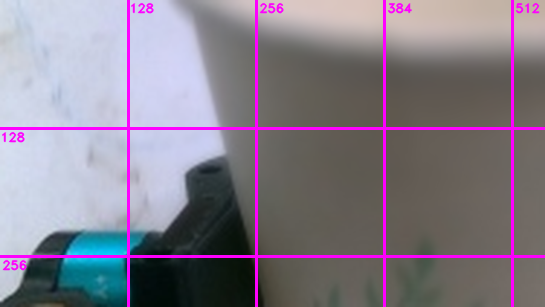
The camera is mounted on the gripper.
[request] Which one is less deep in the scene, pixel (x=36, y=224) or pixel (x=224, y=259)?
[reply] pixel (x=224, y=259)
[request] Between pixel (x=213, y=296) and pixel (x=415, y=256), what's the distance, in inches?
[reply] around 1.1 inches
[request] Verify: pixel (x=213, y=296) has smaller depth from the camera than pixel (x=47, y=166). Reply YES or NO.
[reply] YES
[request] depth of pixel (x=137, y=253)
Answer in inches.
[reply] around 3.0 inches
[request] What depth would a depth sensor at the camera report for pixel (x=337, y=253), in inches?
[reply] around 2.6 inches
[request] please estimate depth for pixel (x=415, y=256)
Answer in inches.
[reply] around 2.4 inches
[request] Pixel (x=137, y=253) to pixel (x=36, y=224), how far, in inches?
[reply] around 3.6 inches
